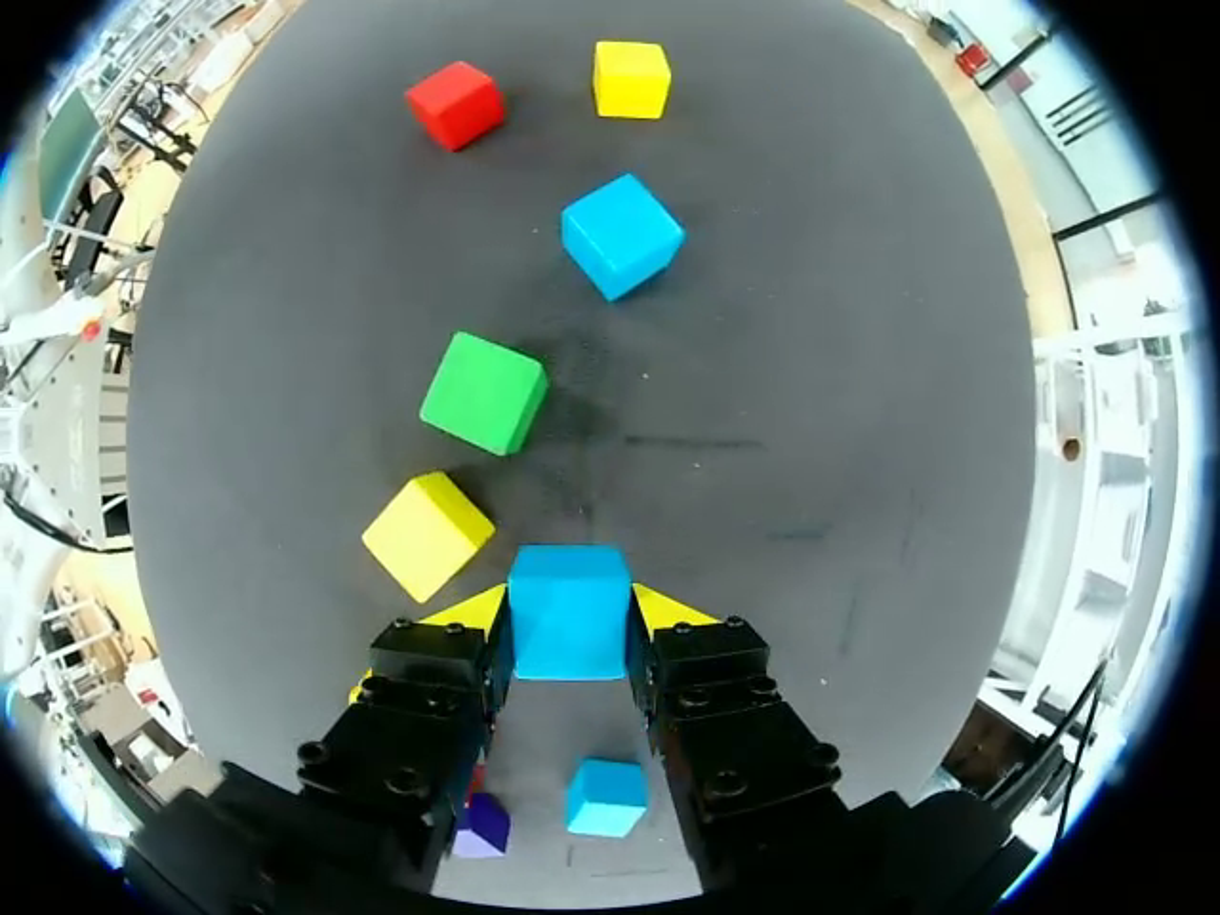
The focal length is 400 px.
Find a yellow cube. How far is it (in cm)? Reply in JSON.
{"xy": [426, 534], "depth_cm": 11.7}
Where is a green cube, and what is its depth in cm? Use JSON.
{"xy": [488, 389], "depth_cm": 11.7}
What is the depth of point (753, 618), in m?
0.150
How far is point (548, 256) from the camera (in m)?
0.146
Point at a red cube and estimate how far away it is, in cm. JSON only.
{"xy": [460, 119], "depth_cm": 12.5}
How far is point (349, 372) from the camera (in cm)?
14.5
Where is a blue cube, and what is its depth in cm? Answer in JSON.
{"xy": [569, 591], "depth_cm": 8.9}
